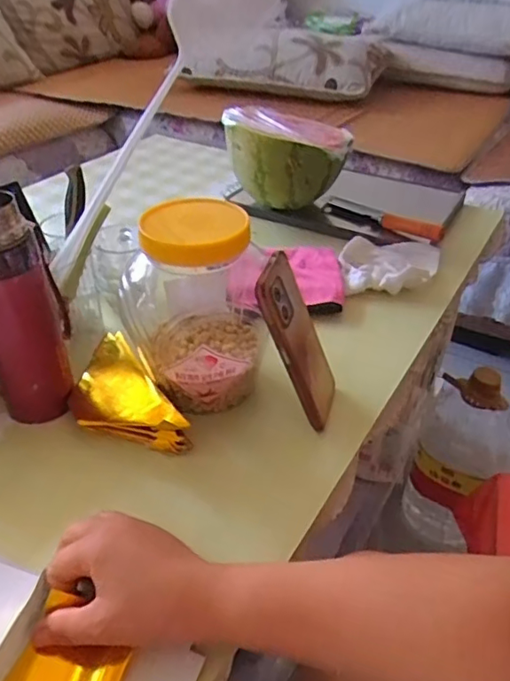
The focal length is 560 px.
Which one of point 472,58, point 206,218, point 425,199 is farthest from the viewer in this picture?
point 472,58

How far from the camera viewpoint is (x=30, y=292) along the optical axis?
0.474 metres

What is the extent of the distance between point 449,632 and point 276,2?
2131 millimetres

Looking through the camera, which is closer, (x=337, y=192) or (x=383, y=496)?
(x=383, y=496)

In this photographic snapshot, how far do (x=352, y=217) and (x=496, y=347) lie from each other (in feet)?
2.286

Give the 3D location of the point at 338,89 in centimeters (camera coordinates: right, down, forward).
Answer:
(23.6, -71.2, 157.3)

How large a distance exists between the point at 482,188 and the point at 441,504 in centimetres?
67.8

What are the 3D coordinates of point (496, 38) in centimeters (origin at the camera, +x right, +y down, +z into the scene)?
(76.2, -95.4, 175.5)

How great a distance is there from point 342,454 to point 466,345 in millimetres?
1028

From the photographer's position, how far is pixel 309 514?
49.5 centimetres

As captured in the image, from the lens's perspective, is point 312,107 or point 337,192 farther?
point 312,107

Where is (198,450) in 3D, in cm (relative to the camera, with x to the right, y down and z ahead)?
(-5.3, 10.2, 51.9)

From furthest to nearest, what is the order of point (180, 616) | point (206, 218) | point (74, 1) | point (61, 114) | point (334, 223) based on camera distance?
point (74, 1) > point (61, 114) > point (334, 223) > point (206, 218) > point (180, 616)

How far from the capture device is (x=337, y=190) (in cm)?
105.7

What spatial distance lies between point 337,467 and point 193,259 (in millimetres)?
228

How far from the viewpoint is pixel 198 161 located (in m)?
1.117

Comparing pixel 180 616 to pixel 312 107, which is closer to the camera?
pixel 180 616

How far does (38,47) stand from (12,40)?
164mm

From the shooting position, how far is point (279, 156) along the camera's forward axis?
783 millimetres

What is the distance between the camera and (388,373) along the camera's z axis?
687 millimetres

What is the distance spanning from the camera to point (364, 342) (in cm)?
69.6

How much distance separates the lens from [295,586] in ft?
1.162

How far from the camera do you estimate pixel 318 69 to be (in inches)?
59.43
